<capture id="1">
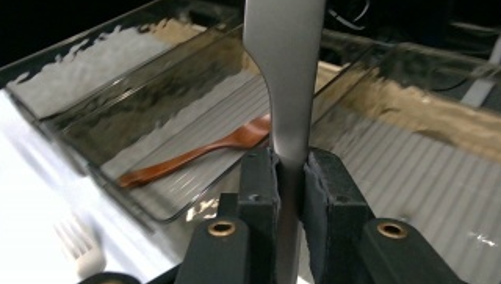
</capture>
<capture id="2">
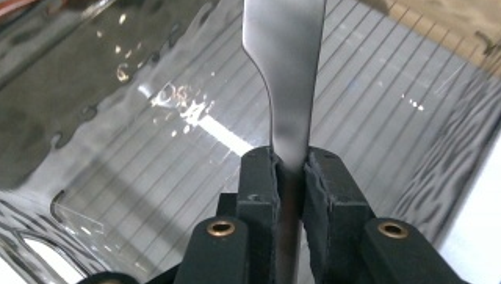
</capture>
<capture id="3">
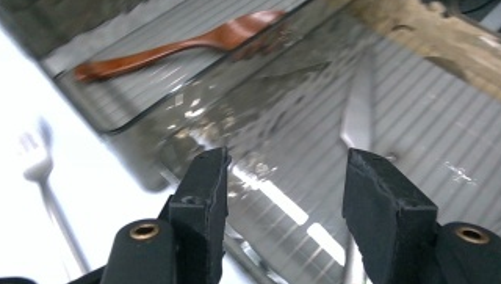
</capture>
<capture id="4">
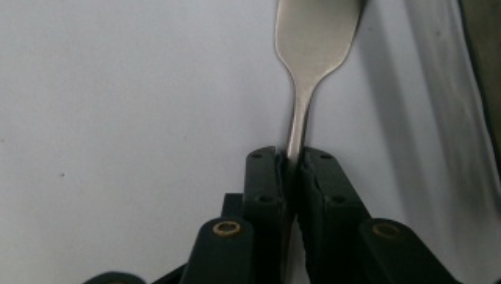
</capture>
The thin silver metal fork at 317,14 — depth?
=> About 100 mm from the camera.
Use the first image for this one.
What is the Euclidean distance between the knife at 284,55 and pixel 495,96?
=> approx 293 mm
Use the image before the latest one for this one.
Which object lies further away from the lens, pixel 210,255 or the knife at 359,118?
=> The knife at 359,118 is farther.
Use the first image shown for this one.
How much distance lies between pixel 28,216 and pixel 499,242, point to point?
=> Approximately 404 mm.
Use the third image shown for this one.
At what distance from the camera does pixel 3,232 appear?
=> Approximately 222 mm.
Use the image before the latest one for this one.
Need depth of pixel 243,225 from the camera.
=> Close to 219 mm.
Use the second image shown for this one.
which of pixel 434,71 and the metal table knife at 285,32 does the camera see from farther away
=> The farther one is pixel 434,71.
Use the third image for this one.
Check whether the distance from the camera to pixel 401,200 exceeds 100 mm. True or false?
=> false
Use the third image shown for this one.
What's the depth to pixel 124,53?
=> Maybe 302 mm.
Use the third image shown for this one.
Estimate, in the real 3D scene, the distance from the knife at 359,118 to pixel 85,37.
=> Just about 252 mm.
